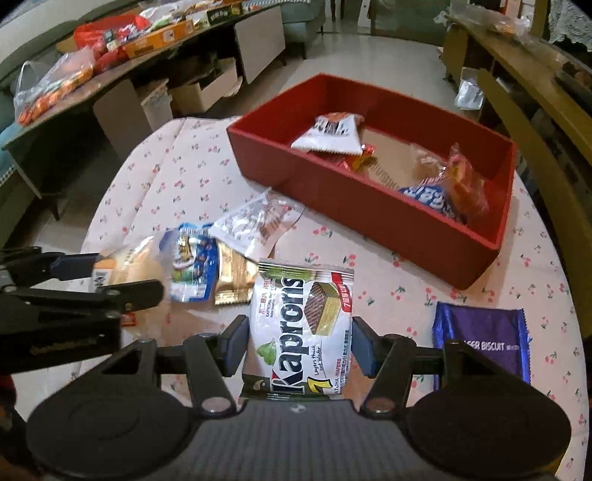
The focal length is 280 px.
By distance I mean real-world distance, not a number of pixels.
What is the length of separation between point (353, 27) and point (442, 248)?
2.81 metres

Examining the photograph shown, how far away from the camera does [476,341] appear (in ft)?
0.59

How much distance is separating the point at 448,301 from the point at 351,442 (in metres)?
0.21

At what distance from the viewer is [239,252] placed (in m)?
0.25

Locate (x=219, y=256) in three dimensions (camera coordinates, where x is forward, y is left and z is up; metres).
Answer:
(0.251, 0.071, -0.015)

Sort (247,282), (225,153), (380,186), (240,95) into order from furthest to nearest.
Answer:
1. (240,95)
2. (225,153)
3. (247,282)
4. (380,186)

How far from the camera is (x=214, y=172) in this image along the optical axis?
0.34 m

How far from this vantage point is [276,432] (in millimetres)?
46

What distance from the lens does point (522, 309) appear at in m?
0.19

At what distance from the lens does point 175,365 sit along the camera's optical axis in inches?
3.12

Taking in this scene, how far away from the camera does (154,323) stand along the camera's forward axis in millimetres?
165

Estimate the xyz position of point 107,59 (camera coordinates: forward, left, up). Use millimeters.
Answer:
(506, 507, 503)

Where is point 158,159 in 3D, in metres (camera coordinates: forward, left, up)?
(0.373, 0.206, 0.125)

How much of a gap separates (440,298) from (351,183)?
127mm

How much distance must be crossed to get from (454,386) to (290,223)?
23.8 cm

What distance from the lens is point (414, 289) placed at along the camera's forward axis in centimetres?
22.8

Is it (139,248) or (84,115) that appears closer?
(139,248)

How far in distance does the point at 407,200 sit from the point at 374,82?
1225 mm

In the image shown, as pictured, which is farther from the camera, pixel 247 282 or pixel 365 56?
pixel 365 56

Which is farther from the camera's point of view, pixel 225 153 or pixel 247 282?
pixel 225 153

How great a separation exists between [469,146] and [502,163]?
0.158 feet

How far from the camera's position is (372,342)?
9.9 cm

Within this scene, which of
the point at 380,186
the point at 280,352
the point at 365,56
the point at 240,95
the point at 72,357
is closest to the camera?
the point at 72,357
